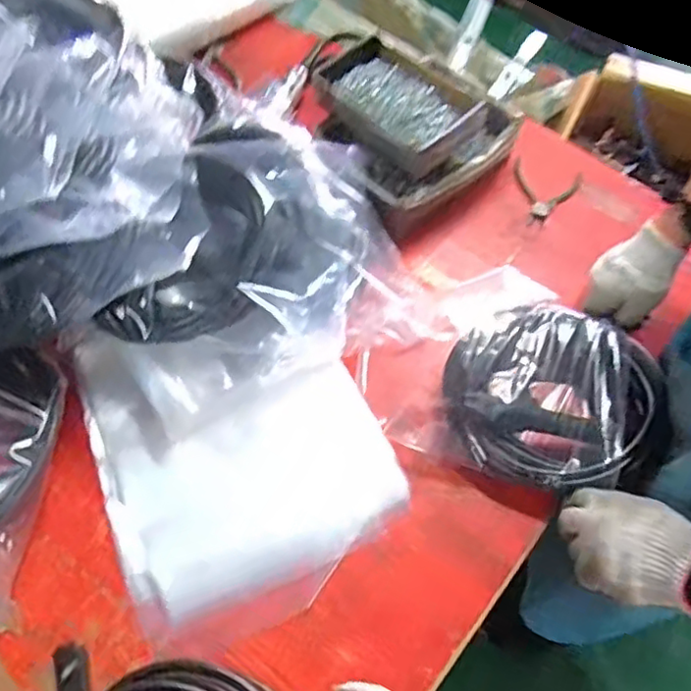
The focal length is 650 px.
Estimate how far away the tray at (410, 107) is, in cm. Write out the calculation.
Edge pixels: (319, 67), (455, 152)
Actual size parallel to the image plane ≈ 21.1 cm
Size in the image = √((455 − 319)² + (152 − 67)²) = 160 px
Distance = focal length × actual size / size in the image = 650 × 21.1 / 160 = 85.7 cm
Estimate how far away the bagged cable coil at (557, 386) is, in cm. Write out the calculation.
Edge pixels: (442, 397), (668, 397)
Actual size parallel to the image plane ≈ 24.7 cm
Size in the image = 668 − 442 = 226 px
Distance = focal length × actual size / size in the image = 650 × 24.7 / 226 = 71.0 cm
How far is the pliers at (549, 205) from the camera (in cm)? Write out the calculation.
Edge pixels: (513, 177), (583, 177)
Actual size parallel to the image plane ≈ 9.5 cm
Size in the image = 583 − 513 = 70 px
Distance = focal length × actual size / size in the image = 650 × 9.5 / 70 = 88.2 cm
